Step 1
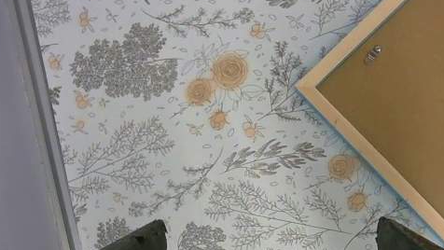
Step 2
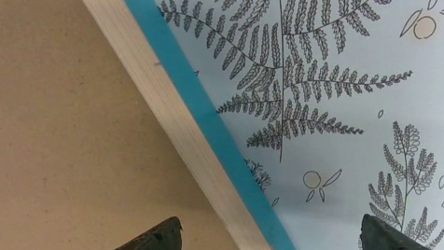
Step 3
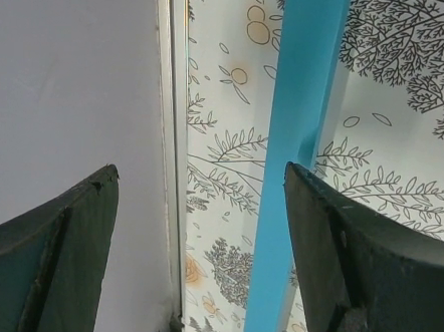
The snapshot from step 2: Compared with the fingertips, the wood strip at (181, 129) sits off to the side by four centimetres to the left.
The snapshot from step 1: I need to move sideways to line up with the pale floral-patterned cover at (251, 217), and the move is two centimetres to the left.
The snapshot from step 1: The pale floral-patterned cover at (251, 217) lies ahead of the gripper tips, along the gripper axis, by fourteen centimetres.
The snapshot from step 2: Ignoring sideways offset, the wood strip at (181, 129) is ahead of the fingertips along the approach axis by three centimetres.
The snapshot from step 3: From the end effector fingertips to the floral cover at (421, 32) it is nine centimetres.
